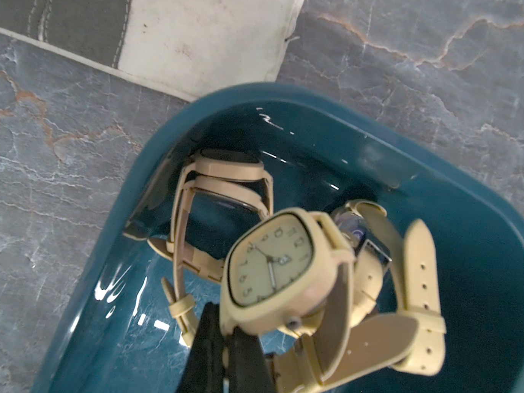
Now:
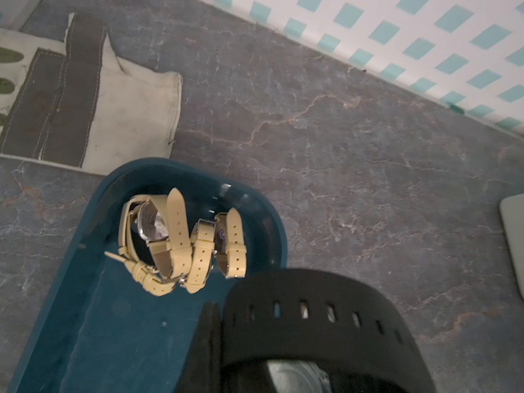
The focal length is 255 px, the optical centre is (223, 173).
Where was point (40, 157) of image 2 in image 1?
[41, 35]
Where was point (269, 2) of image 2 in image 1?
out of view
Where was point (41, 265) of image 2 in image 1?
[57, 232]
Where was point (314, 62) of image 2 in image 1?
out of view
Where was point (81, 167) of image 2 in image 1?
[116, 68]
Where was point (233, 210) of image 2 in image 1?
[421, 227]
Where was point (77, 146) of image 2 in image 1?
[109, 21]
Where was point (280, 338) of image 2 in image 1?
moved
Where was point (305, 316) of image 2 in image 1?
moved
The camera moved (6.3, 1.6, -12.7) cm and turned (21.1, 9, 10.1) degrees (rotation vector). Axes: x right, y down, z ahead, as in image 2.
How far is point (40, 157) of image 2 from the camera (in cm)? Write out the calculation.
Same point in image 1: (41, 35)
Lens distortion: small, but non-square pixels can throw off triangulation
Depth by eye ≈ 25.2 cm
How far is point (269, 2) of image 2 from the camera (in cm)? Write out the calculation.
Same point in image 1: out of view, so can't triangulate
Depth by eye ≈ 38.3 cm
